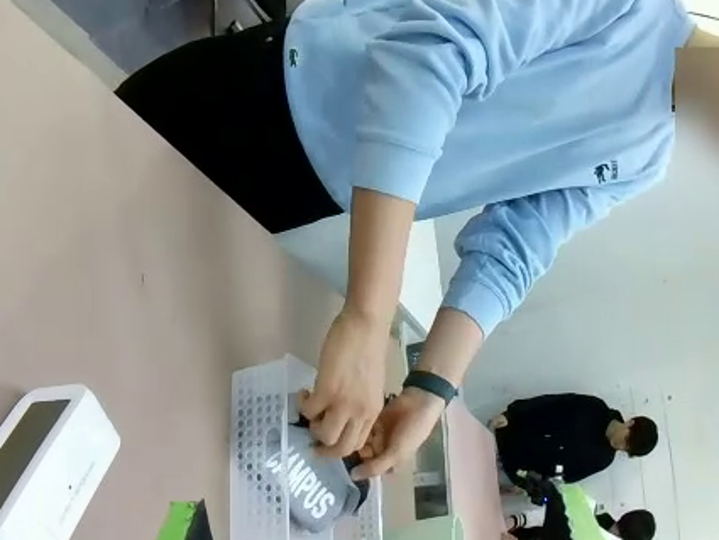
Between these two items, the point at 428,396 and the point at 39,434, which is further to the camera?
the point at 428,396

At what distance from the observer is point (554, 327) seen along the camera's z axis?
10.510 ft

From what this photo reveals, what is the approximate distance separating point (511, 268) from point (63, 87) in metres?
0.615

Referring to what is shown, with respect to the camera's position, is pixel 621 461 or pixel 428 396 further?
pixel 621 461

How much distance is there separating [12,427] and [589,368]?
306.6cm

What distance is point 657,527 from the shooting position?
260.4cm

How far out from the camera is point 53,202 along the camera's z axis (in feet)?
1.495

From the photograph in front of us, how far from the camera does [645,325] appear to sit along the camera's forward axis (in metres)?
2.991

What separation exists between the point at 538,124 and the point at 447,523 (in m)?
0.581

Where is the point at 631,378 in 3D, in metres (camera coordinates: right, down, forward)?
(1.407, 0.534, 2.914)

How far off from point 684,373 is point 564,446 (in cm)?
75.1

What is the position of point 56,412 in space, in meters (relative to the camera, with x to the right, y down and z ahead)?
(-0.193, 0.088, 0.351)

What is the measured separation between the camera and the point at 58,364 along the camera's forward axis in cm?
42.7

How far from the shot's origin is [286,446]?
0.590 m

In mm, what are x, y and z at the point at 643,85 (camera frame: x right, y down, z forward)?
(371, -245, 721)

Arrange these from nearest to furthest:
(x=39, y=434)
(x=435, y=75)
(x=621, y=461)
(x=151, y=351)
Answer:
(x=39, y=434), (x=151, y=351), (x=435, y=75), (x=621, y=461)

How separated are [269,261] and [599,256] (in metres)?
2.666

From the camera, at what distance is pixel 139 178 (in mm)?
577

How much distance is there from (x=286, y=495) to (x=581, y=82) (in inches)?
23.57

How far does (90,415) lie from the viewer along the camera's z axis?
35.9 centimetres

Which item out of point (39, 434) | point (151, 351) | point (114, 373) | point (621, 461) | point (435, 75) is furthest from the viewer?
point (621, 461)

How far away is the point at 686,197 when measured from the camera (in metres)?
2.707

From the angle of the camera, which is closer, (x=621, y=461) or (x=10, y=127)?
(x=10, y=127)
